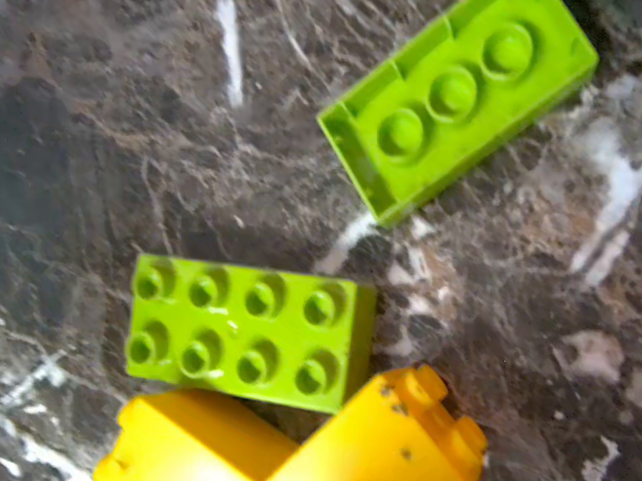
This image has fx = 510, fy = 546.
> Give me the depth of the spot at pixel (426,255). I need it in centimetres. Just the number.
14.1
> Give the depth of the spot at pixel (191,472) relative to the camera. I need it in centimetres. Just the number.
12.3
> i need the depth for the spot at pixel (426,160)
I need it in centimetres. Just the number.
13.6
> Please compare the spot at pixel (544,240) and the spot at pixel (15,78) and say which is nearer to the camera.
spot at pixel (544,240)
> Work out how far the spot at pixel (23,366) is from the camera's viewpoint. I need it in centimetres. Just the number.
18.9
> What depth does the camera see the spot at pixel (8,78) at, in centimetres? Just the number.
20.6
